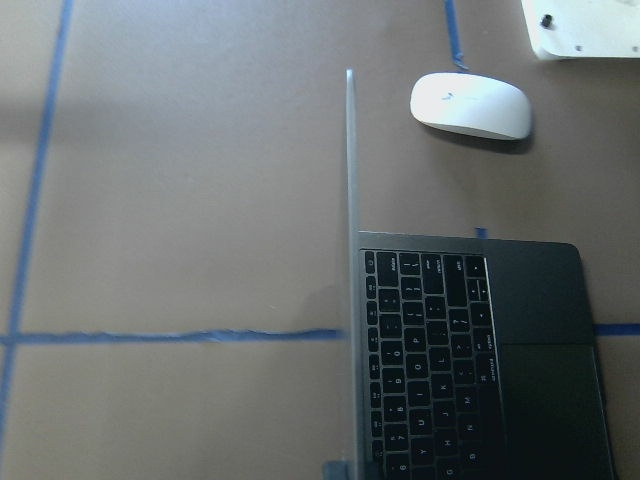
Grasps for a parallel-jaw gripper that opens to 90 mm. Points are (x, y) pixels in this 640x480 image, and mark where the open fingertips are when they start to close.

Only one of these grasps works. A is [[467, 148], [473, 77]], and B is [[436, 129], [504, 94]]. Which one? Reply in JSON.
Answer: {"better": "A", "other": "too_narrow"}

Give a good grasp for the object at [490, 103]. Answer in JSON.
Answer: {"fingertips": [[461, 72], [465, 150]]}

